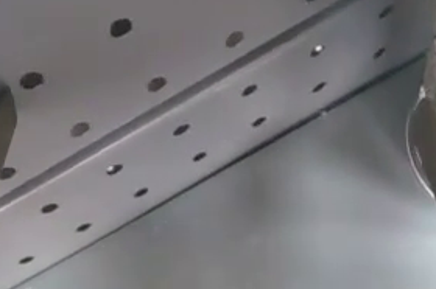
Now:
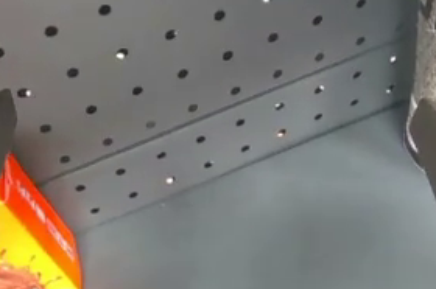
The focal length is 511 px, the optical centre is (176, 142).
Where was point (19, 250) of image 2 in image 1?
out of view
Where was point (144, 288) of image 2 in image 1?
out of view
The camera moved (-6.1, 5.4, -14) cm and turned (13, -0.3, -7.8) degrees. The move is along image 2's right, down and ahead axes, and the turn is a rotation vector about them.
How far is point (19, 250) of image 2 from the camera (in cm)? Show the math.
Same point in image 1: out of view, so can't triangulate
Depth by eye: about 24.9 cm
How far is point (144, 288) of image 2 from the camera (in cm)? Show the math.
Same point in image 1: out of view, so can't triangulate
Depth by eye: about 29.3 cm
